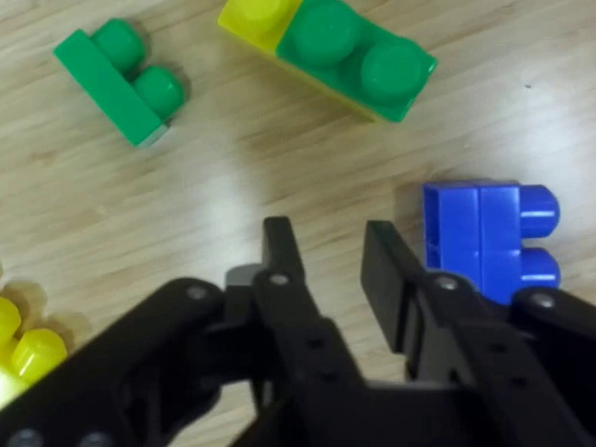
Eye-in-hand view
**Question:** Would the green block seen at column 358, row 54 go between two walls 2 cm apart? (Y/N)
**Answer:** N

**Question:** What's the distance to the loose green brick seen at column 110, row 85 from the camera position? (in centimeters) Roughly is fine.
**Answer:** 28 cm from the camera.

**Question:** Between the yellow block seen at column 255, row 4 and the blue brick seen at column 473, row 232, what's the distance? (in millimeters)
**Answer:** It's about 149 mm.

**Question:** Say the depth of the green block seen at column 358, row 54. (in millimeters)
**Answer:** About 242 mm from the camera.

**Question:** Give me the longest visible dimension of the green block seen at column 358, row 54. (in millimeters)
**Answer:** It's about 59 mm long.

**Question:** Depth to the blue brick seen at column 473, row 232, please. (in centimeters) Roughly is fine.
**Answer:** 27 cm from the camera.

